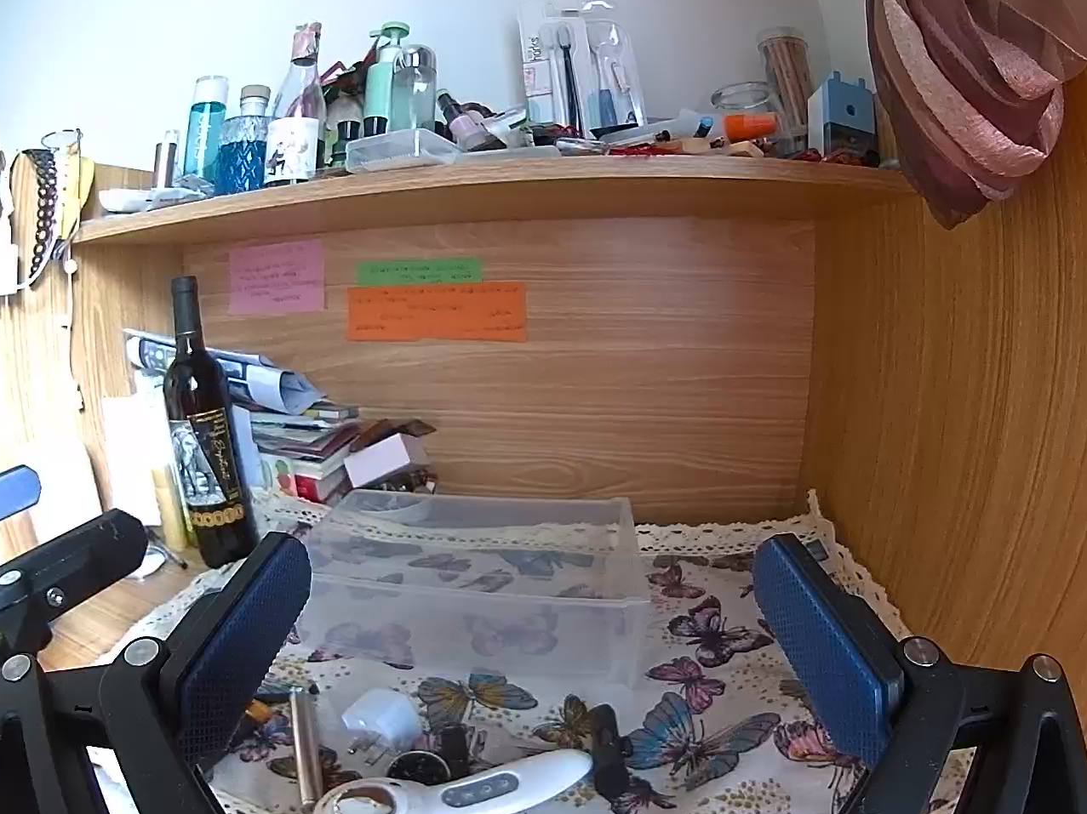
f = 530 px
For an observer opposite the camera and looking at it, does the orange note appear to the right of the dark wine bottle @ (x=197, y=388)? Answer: no
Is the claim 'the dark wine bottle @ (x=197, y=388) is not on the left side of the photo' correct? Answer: no
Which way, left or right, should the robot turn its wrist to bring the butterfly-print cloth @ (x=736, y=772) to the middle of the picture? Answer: right
